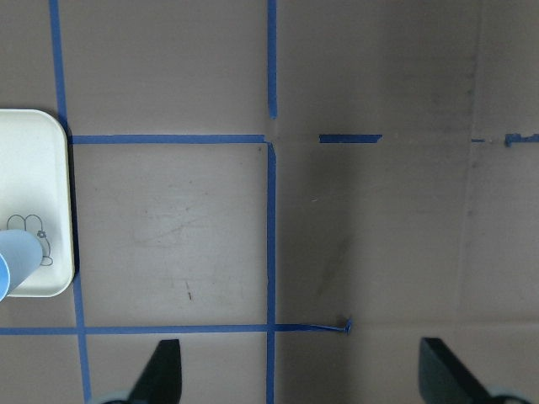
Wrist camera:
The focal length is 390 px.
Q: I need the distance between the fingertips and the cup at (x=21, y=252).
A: Approximately 39.3cm
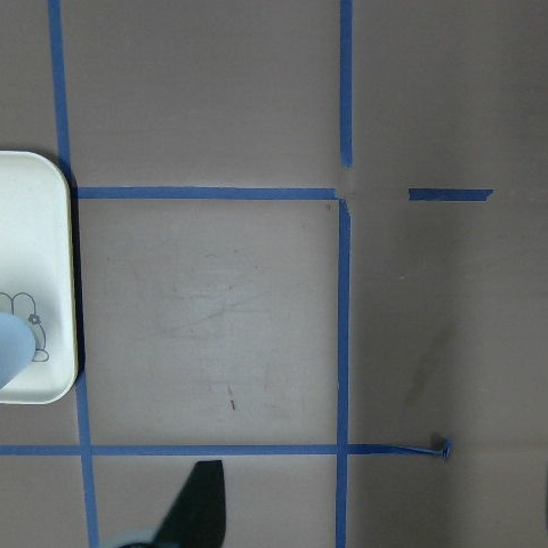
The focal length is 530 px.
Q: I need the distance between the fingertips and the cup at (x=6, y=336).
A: Approximately 40.4cm
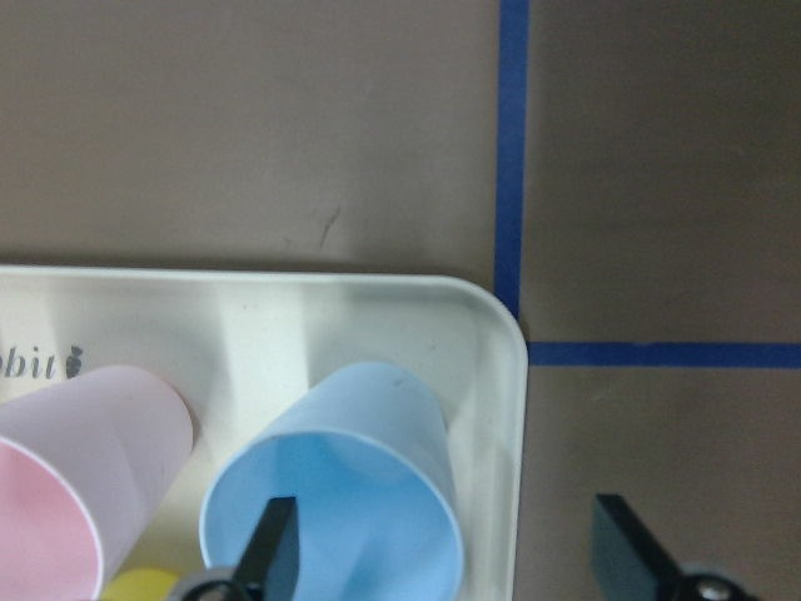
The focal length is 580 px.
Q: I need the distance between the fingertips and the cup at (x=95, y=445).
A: Approximately 11.6cm
